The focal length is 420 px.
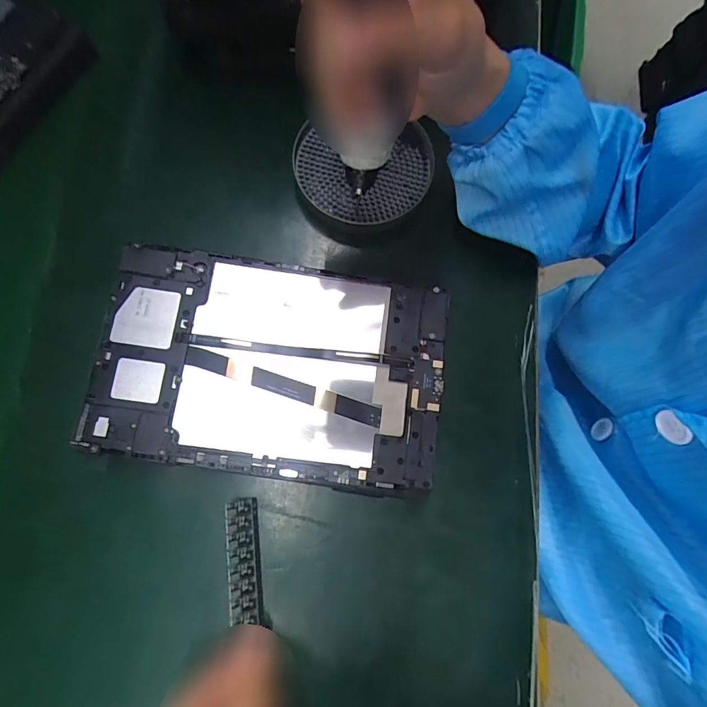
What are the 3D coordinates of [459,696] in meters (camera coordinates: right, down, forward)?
(0.073, 0.235, 0.291)

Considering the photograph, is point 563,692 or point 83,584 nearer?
point 83,584

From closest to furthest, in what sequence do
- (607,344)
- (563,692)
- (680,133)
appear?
(680,133)
(607,344)
(563,692)

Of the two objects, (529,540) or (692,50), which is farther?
(692,50)

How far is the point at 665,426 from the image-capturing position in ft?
0.772

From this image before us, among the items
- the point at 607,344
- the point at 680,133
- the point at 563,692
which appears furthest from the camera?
the point at 563,692

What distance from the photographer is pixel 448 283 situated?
35.0 centimetres

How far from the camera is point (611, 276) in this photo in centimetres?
32.5

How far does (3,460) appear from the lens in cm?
30.0

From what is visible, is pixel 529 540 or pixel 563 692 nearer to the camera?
pixel 529 540

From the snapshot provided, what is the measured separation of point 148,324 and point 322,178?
177 millimetres

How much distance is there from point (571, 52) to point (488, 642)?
0.623 m

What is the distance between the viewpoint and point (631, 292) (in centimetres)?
31.0

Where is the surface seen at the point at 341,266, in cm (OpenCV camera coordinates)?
(-1.0, -7.2, 35.1)

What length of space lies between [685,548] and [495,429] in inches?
5.14

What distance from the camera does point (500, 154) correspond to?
266 mm

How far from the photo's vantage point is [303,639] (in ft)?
0.961

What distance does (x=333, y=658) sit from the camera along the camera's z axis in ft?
0.960

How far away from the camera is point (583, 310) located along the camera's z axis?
358 mm

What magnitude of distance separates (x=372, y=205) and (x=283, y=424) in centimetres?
18.8

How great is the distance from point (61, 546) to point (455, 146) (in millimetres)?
376

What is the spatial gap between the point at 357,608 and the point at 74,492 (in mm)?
212

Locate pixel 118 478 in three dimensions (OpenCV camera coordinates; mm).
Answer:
(-161, 86, 291)
